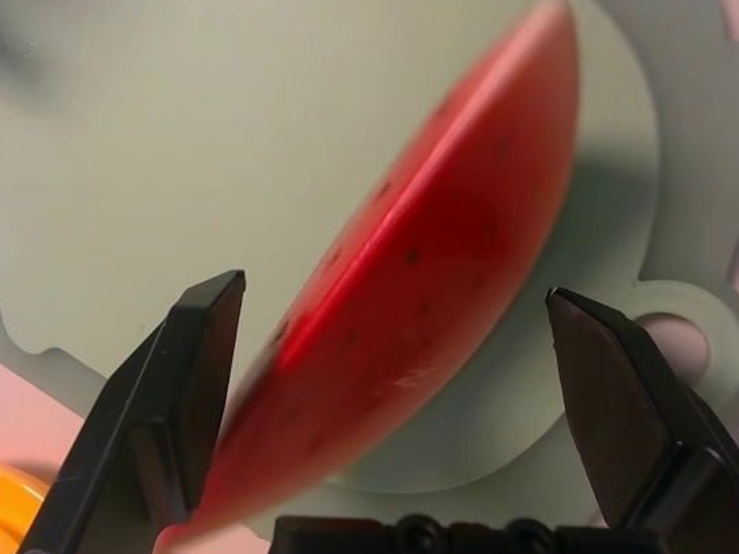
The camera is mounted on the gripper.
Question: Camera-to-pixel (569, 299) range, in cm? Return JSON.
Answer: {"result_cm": 11.7}

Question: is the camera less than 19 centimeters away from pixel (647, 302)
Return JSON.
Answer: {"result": true}

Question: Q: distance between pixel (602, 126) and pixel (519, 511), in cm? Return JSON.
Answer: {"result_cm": 11.3}

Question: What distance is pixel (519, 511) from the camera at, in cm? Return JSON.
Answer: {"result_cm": 16.2}

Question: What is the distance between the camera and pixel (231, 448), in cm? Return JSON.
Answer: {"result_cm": 11.3}

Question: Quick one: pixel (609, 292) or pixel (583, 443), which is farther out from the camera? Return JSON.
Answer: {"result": "pixel (609, 292)"}

